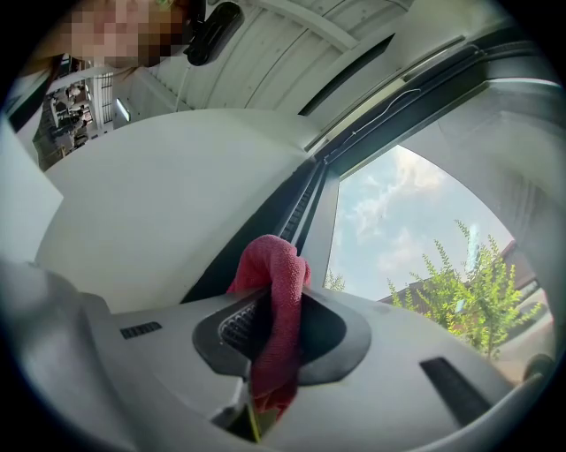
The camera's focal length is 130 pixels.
- Any idea how far the surface at (282, 298) is from the red cloth located at (274, 309)? Round it. Tell me briefly.
- About 1 centimeter.
- Where along the depth axis is the red cloth located at (274, 309), counting from the camera? Round it. Tell me briefly.
- Its depth is about 8 centimeters.
- Checking: how far is the surface at (281, 194) from my camera right now? Round it. Tell me briefly.
- Estimated at 25 centimeters.
- Does the camera see the surface at (295, 170) at a greater distance than the surface at (190, 254)?
- yes
